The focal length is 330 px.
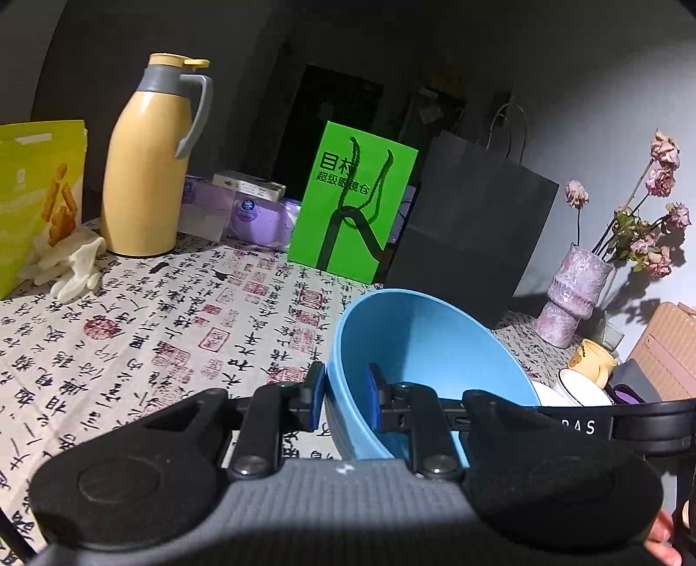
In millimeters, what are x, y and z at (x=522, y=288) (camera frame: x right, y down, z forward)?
(865, -8, 1438)

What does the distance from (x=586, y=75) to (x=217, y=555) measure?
6.591ft

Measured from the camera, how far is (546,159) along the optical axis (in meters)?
1.417

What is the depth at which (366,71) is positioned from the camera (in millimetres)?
3669

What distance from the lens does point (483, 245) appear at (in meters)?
0.594

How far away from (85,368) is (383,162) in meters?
0.552

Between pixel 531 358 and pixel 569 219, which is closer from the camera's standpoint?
pixel 531 358

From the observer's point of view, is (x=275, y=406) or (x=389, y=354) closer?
(x=275, y=406)

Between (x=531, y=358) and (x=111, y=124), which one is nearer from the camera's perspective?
(x=531, y=358)

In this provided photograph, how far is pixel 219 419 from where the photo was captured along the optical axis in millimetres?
83

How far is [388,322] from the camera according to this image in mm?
222

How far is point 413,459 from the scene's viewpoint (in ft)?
0.208

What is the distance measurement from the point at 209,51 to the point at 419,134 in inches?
84.65

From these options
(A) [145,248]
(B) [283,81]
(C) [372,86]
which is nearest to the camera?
(A) [145,248]

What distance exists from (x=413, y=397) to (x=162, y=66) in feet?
1.734

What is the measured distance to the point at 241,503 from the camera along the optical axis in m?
0.047

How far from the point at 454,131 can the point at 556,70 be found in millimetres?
1572

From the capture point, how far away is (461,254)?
60.7 centimetres

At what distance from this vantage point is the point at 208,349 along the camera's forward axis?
32.4cm

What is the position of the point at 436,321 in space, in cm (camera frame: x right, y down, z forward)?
(6.7, 2.4, 23.6)

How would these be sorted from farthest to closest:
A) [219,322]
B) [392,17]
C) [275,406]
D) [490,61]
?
[392,17]
[490,61]
[219,322]
[275,406]

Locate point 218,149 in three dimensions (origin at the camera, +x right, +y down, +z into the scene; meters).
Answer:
(-1.110, -1.216, 2.470)

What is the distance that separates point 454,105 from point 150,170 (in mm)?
3229
